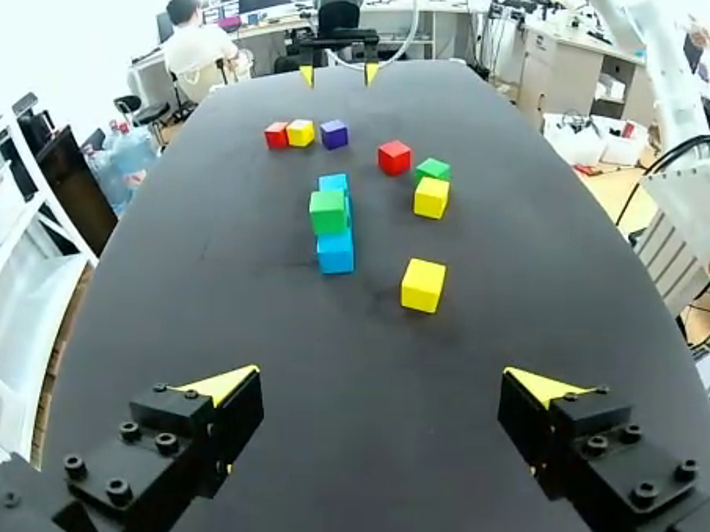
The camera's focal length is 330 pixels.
Suppose you tipped the photo onto its side so its top edge faced right. Which of the yellow cube near x=421, y=284 or the red cube near x=393, y=154 would sit nearer the right edge?
the red cube
Which is nearer to bumping into the top border of the picture: the red cube near x=393, y=154 or the yellow cube near x=421, y=284?
the red cube
